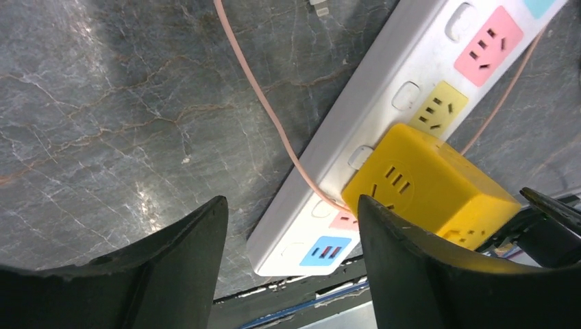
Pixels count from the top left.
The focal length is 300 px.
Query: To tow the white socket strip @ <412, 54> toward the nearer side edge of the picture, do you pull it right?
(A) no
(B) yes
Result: B
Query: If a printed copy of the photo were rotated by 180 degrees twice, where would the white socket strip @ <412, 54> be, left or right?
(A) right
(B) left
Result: A
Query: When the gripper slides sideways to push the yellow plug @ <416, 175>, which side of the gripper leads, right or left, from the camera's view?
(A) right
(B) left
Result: A
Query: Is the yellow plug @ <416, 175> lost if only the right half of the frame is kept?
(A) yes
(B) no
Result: B
